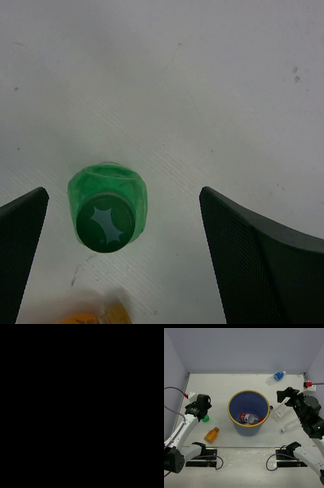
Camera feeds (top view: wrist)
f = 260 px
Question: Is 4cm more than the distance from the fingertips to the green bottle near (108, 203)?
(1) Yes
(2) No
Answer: (1) Yes

